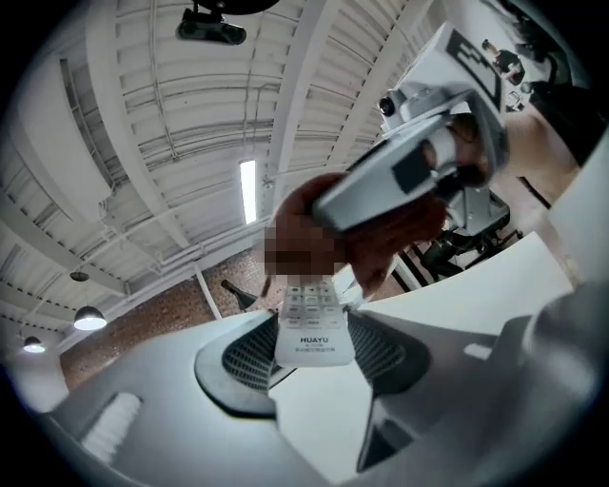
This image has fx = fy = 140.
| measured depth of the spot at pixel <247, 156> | 6.5 ft |
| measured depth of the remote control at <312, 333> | 0.3 ft |
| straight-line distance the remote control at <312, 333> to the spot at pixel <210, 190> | 8.7 ft |
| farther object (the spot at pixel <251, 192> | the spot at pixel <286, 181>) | The spot at pixel <286, 181> |
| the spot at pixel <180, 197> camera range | 5.6 ft |
